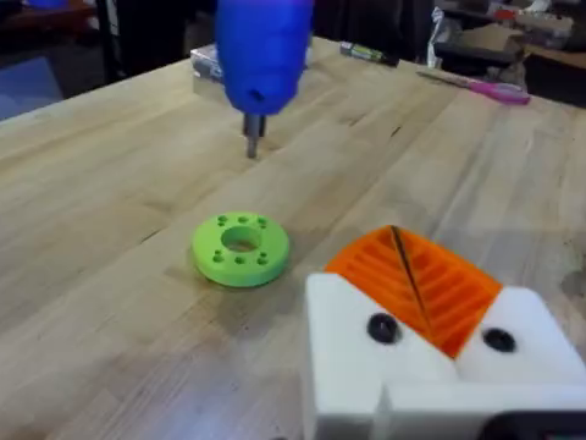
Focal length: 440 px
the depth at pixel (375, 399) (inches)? Approx. 3.7 inches
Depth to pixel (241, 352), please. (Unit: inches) Approx. 13.1 inches
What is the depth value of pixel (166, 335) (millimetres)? Approx. 338 millimetres
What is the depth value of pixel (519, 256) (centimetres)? Approx. 46.1 centimetres
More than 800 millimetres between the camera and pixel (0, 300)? No
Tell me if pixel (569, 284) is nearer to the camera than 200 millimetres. No
